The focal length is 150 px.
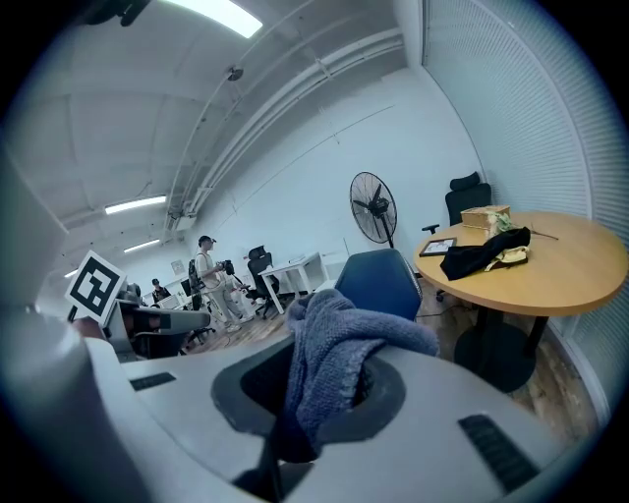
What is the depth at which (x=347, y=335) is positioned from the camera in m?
0.076

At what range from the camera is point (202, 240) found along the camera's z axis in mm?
2187

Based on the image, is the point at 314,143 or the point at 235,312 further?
the point at 235,312

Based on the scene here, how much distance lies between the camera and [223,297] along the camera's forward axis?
7.725 feet

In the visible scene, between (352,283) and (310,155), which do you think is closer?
(352,283)

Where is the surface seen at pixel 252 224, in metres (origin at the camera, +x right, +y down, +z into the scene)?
(-1.241, -0.618, 2.789)

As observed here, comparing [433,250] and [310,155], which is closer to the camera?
[433,250]

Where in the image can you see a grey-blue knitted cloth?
(329, 363)

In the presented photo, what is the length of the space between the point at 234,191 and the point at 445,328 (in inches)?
150.35

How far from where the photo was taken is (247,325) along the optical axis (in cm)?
220.8

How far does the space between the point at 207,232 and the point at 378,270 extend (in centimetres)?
476.4

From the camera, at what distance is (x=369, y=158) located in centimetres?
155.1

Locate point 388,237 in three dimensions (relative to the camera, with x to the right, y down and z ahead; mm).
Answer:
(812, -200, 1515)

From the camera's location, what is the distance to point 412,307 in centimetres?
55.0

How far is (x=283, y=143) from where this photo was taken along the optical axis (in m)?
1.991

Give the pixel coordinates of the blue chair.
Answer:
(378, 283)

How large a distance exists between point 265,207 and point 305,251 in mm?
1074

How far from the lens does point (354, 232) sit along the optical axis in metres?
1.949

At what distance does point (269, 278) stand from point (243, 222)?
1.430 metres
